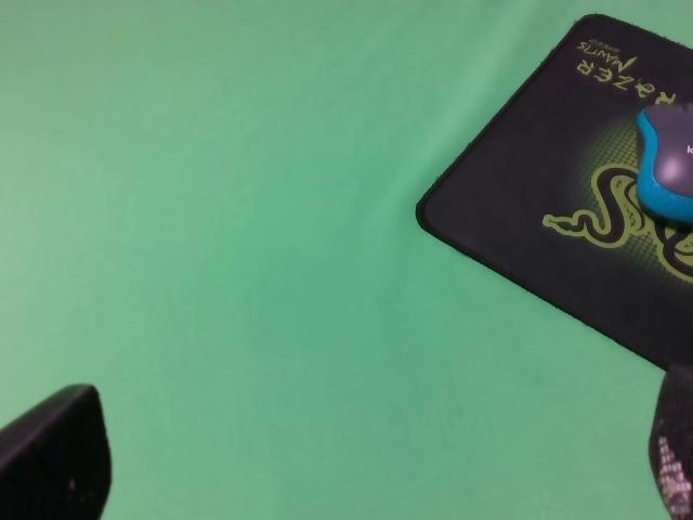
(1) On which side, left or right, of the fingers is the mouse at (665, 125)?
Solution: right
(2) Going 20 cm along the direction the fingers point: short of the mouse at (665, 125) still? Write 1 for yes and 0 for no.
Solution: 1
